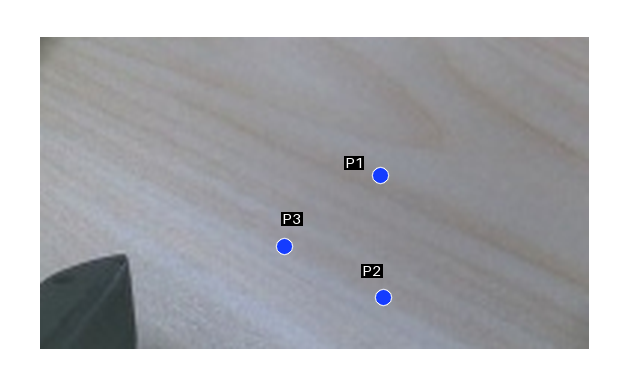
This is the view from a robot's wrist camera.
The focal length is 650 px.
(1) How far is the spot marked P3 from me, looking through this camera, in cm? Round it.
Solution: 12 cm
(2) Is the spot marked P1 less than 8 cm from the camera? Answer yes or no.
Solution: no
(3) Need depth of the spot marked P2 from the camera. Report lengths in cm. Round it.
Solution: 11 cm
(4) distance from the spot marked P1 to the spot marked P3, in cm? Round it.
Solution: 2 cm
